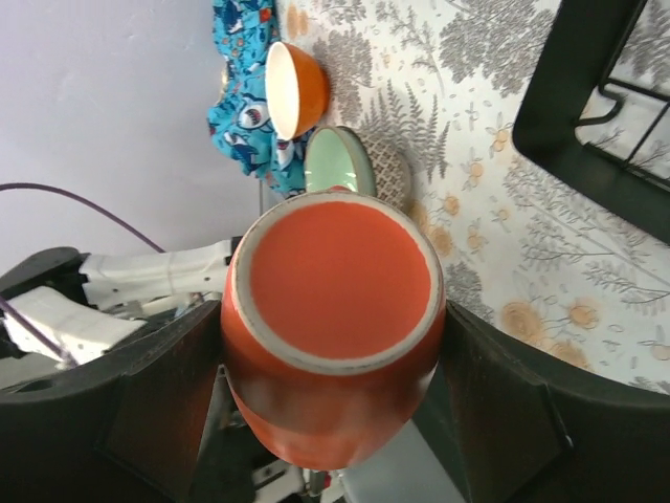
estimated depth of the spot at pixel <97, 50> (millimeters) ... 628
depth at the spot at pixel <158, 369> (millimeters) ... 89
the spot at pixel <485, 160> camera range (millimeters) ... 318
